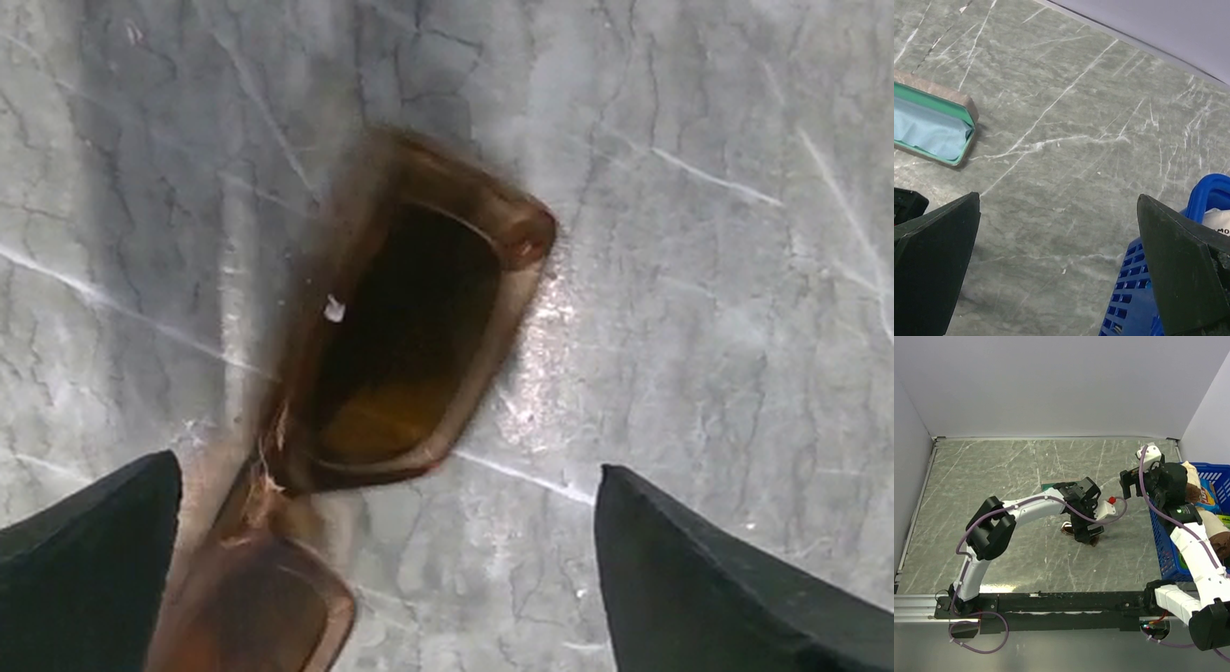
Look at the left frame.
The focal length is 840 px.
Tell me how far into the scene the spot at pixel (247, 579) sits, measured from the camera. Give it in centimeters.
approx. 19.0 cm

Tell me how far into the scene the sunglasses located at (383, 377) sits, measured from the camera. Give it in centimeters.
approx. 18.0 cm

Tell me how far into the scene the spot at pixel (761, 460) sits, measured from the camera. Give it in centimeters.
approx. 19.9 cm

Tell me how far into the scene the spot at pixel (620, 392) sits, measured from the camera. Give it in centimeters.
approx. 18.9 cm

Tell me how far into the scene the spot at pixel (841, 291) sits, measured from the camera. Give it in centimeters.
approx. 18.8 cm

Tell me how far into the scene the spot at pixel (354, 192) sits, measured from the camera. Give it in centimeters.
approx. 16.7 cm

